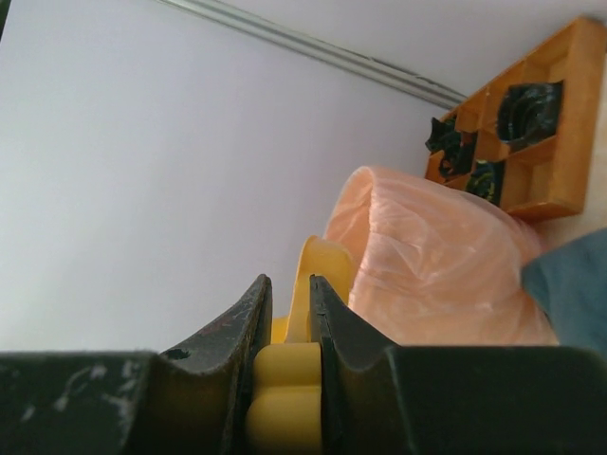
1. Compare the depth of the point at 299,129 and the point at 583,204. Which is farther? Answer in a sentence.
Measured from the camera, the farther of the point at 299,129 and the point at 583,204 is the point at 299,129.
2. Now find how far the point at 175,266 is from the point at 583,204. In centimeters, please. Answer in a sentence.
Taking depth into account, the point at 583,204 and the point at 175,266 are 69.0 centimeters apart.
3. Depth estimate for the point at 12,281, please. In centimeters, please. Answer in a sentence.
In camera coordinates, the point at 12,281 has a depth of 72.2 centimeters.
